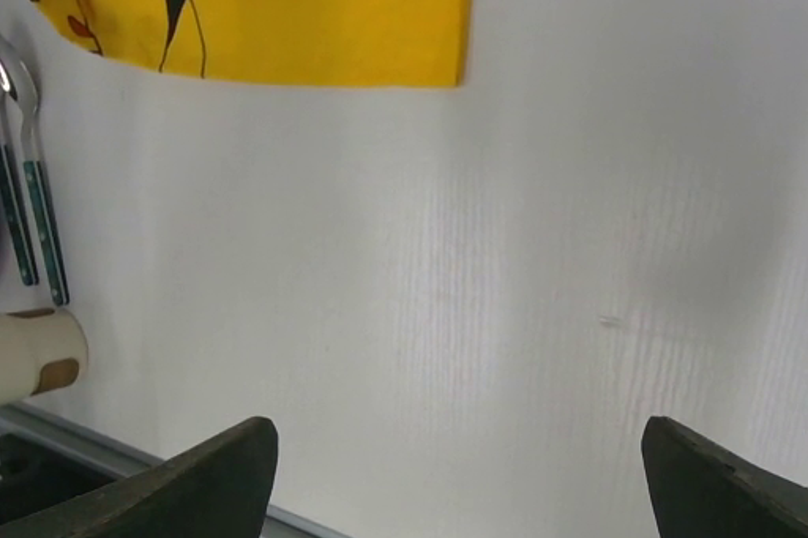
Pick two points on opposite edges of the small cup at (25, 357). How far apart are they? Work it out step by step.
True size ≈ 6.6 cm
Opposite edges: (21, 312), (30, 395)
Size in the image = √((30 - 21)² + (395 - 312)²) = 83 px
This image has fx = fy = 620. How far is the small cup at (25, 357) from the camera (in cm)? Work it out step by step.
Distance from the camera = focal length · true size / size in the image = 620 · 6.6 / 83 = 49.3 cm
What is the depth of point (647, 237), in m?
0.28
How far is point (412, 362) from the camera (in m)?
0.35
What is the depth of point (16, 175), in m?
0.50
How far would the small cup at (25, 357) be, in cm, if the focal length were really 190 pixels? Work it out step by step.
Distance from the camera = focal length · true size / size in the image = 190 · 6.6 / 83 = 15.1 cm
